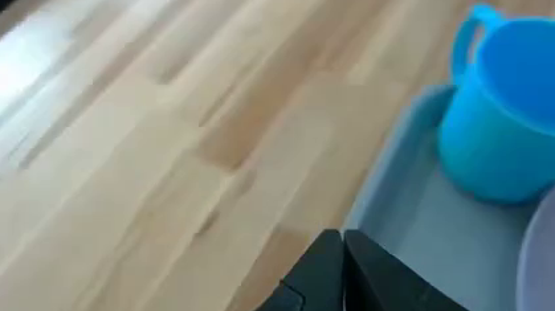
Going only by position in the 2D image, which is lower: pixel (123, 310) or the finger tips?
pixel (123, 310)
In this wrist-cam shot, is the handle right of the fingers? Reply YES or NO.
YES
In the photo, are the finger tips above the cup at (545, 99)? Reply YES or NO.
NO
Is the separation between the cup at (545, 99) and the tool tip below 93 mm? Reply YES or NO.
NO
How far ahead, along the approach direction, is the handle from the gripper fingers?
190 mm
